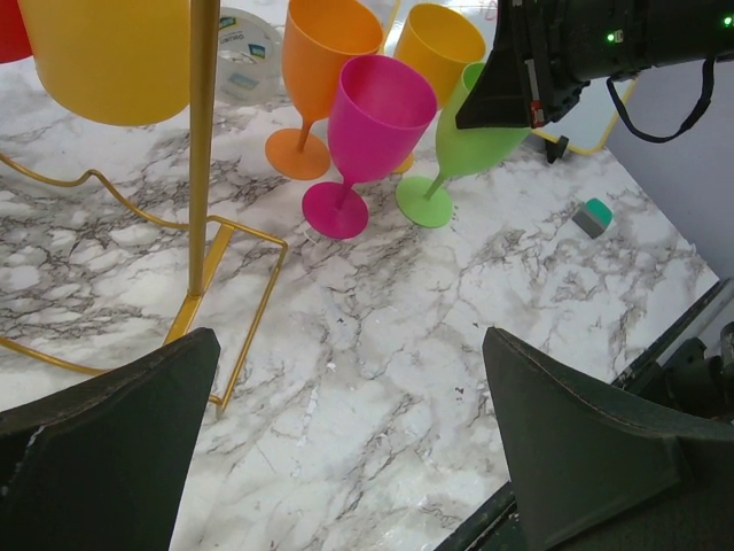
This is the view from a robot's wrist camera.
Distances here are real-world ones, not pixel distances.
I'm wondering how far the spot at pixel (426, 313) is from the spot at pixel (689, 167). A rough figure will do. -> 55 cm
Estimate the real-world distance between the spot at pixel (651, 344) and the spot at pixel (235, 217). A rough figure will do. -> 53 cm
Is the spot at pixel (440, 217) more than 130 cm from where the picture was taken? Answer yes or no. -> no
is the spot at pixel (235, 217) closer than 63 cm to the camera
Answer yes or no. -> yes
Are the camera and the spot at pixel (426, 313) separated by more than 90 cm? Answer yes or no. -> no
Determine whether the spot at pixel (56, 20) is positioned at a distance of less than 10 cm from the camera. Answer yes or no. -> no
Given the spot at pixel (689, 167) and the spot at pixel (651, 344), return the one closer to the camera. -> the spot at pixel (651, 344)
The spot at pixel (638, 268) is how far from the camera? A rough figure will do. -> 64 cm
